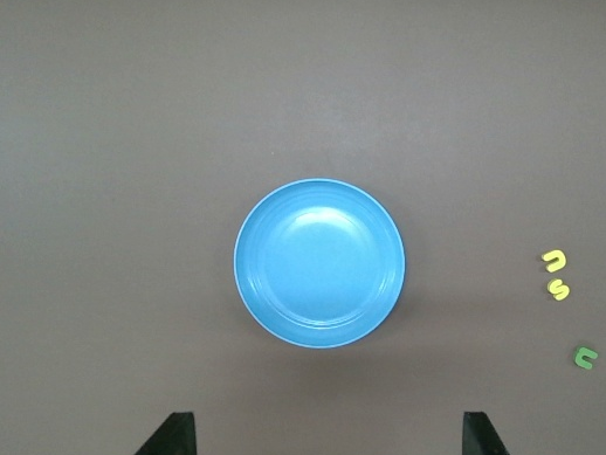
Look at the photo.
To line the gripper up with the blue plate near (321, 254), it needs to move 3.6 cm left.
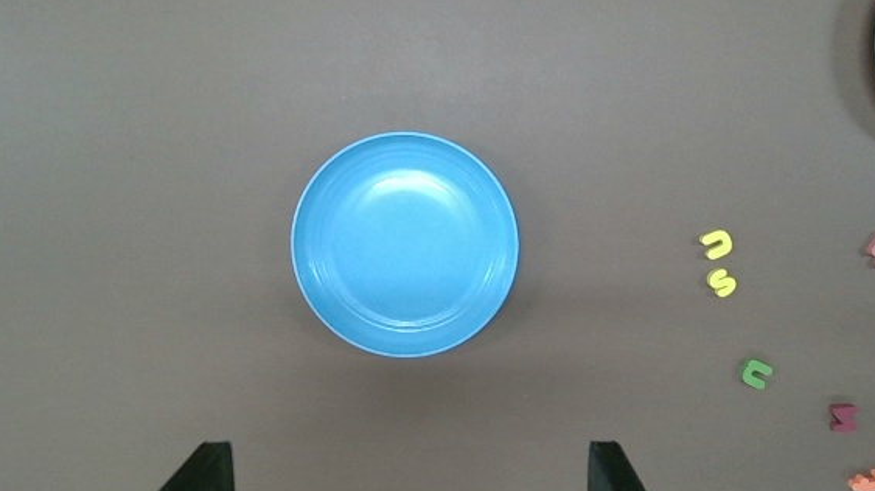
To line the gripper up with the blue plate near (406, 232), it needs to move 3.0 cm left.
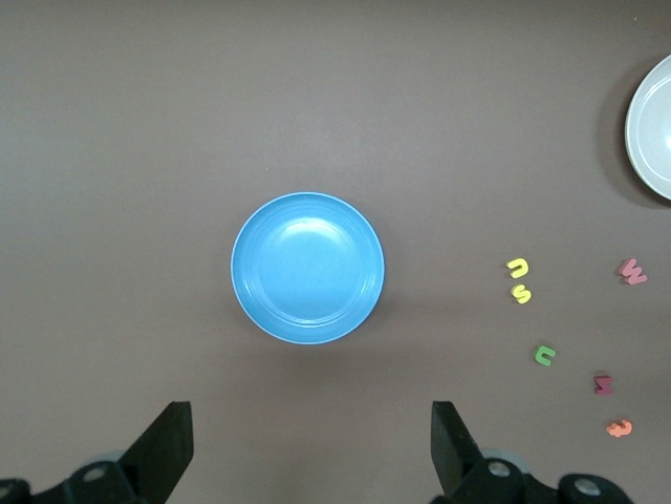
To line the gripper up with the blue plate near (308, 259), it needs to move 3.0 cm left.
